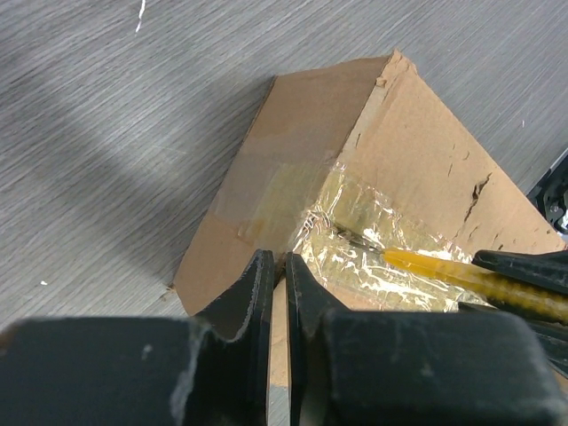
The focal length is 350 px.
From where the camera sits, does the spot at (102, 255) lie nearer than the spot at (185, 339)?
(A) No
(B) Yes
(A) No
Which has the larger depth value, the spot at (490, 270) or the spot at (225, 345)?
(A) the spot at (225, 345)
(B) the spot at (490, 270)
(B) the spot at (490, 270)
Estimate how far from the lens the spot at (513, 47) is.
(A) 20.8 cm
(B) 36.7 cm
(B) 36.7 cm
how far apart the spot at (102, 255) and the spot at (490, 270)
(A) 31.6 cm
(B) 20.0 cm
(B) 20.0 cm
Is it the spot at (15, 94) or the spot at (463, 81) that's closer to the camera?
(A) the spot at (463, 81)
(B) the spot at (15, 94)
(B) the spot at (15, 94)
